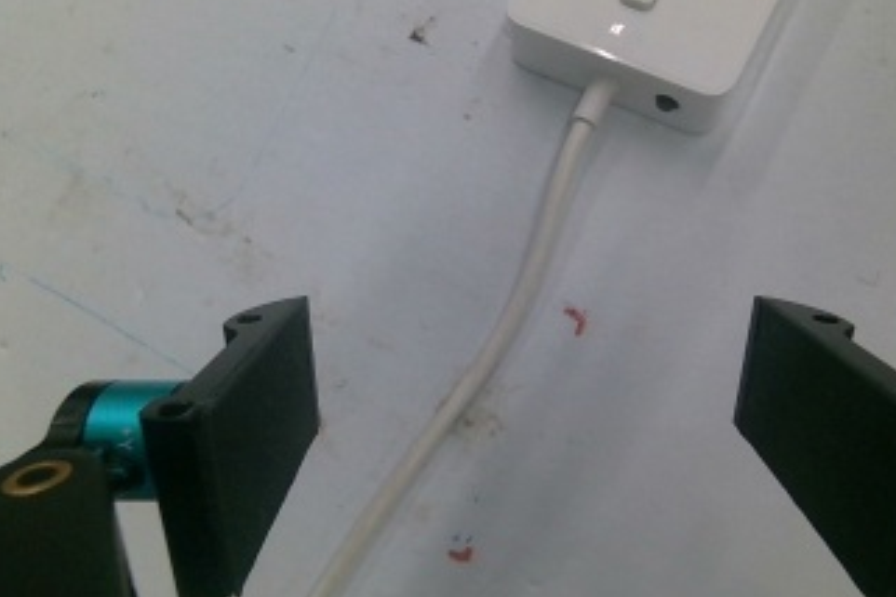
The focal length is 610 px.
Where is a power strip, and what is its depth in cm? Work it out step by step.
Position in the image: (668, 43)
Edges: (517, 62), (749, 62)
Size in pixels = 749 - 517 = 232 px
Physical size ≈ 8.5 cm
Depth = focal length * physical size / size in pixels = 610 * 8.5 / 232 = 22.3 cm
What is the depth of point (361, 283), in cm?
24.4
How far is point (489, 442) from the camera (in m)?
0.23
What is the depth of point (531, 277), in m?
0.23
